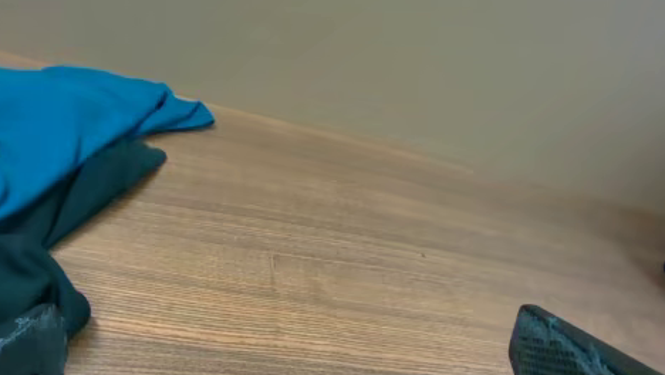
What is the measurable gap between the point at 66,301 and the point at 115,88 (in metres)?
0.303

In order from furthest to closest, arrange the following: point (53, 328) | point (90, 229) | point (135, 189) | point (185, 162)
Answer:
point (185, 162)
point (135, 189)
point (90, 229)
point (53, 328)

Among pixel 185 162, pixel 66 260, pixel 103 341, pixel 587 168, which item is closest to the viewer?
pixel 103 341

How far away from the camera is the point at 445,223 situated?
554 mm

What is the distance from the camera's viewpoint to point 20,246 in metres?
0.249

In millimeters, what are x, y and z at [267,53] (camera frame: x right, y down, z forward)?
(-84, -174, 583)

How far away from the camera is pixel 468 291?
45.4cm

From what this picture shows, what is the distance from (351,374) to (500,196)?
0.438 meters

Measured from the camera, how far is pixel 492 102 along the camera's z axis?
680 mm

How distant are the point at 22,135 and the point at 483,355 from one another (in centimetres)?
41.2

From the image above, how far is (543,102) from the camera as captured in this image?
0.694 metres

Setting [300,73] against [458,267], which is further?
[300,73]

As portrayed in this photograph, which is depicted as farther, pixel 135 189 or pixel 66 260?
pixel 135 189

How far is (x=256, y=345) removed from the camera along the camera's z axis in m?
0.311

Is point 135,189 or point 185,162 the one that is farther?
point 185,162

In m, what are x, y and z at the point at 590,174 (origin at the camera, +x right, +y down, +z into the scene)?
(0.418, -0.023, 0.786)

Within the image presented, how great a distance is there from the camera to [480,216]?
601 millimetres

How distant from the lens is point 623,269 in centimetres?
61.9

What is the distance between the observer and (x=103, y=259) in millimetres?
320

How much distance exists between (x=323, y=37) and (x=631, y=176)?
1.896 ft

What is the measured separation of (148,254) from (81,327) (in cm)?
8.6

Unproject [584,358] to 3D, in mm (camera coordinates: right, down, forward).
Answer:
(40, 27, 78)

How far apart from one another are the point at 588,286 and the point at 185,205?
1.491ft
